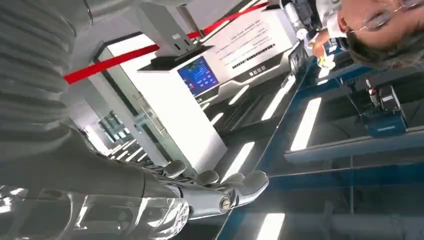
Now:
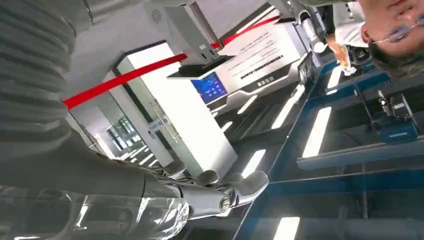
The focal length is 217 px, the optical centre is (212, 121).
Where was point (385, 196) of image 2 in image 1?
[371, 191]
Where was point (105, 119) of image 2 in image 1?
[93, 112]
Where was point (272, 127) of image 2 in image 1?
[262, 119]
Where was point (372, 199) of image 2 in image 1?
[358, 194]
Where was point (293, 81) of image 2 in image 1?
[285, 71]
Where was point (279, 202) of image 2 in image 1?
[266, 197]
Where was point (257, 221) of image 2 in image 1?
[243, 216]
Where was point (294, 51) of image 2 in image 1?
[286, 40]
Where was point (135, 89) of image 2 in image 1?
[119, 82]
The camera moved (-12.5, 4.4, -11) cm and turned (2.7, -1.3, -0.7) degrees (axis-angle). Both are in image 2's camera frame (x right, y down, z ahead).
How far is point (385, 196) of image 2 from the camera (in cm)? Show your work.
Match in image 1: (371, 191)
Lens distortion: small
With the camera's turn undone = (371, 191) rotated by (-2.7, 1.3, 0.7) degrees = (381, 206)
Parallax in y = 206 - 196 = 10 px
Pixels from centre = 206 - 121 = 85 px
Depth = (focal length * move down - pixels from centre * move ahead) / parallax = (217 * 4.4 - 85 * (-11)) / 10 = (954.8 - (-935)) / 10 = 1889.8 / 10 = 189.0 cm
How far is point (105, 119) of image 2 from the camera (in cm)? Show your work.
Match in image 1: (93, 112)
Lens distortion: small
With the camera's turn undone = (93, 112) rotated by (-2.7, 1.3, 0.7) degrees = (99, 121)
Parallax in x = 99 - 105 = -6 px, too small to triangulate
Estimated depth ≈ 581.2 cm
